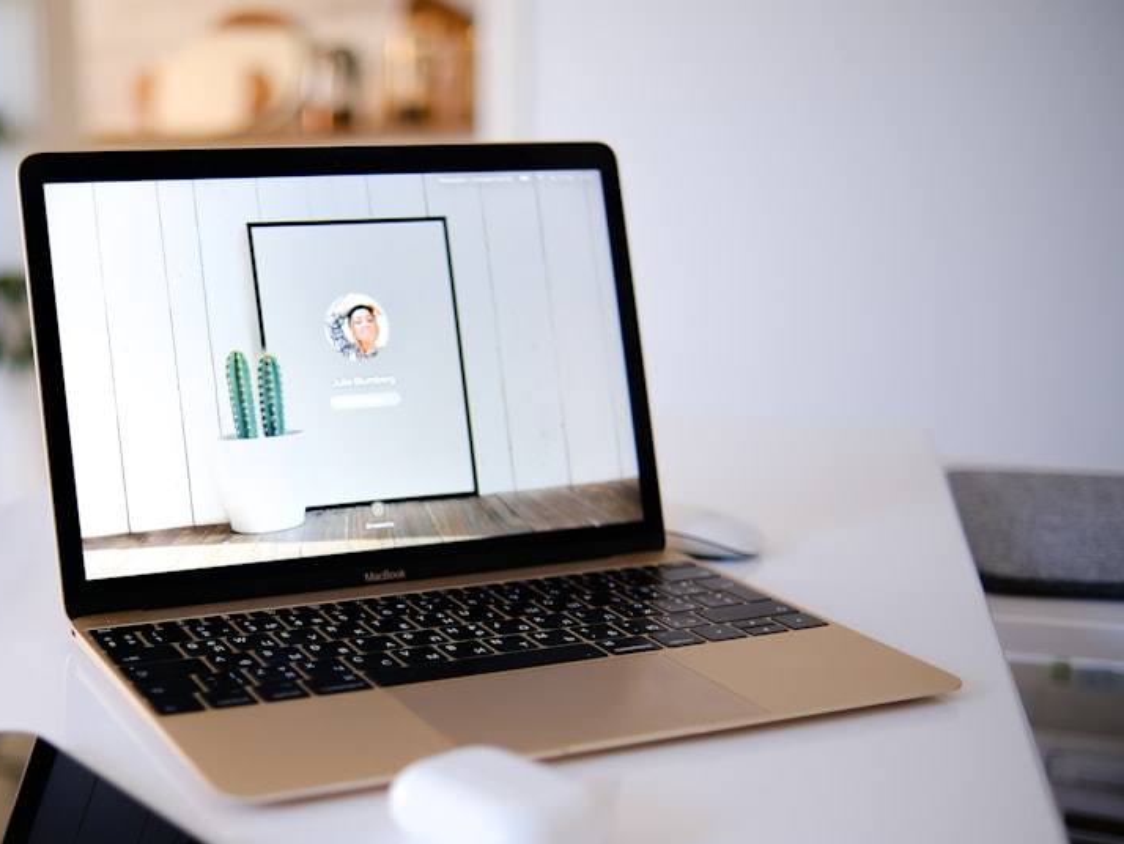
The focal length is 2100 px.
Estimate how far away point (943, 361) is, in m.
2.13
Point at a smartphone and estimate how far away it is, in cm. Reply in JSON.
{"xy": [43, 836], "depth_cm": 65.2}
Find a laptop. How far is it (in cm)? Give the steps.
Location: (384, 465)
Opposite edges: (25, 232), (945, 692)
Size in the image = sqrt((945 - 25)^2 + (692 - 232)^2) = 1029 px
Real size: about 44.5 cm
Depth = focal length * real size / size in the image = 2100 * 44.5 / 1029 = 90.8 cm
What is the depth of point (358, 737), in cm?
73.8
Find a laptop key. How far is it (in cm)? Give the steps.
Location: (482, 663)
Opposite edges: (372, 679), (602, 651)
Size in the image = sqrt((602 - 372)^2 + (679 - 651)^2) = 232 px
Real size: about 8.9 cm
Depth = focal length * real size / size in the image = 2100 * 8.9 / 232 = 80.6 cm
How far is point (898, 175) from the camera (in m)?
2.10
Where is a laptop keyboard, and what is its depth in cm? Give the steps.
Location: (432, 632)
Opposite edges: (117, 663), (816, 619)
Size in the image = sqrt((816 - 117)^2 + (663 - 619)^2) = 700 px
Real size: about 28.1 cm
Depth = focal length * real size / size in the image = 2100 * 28.1 / 700 = 84.3 cm
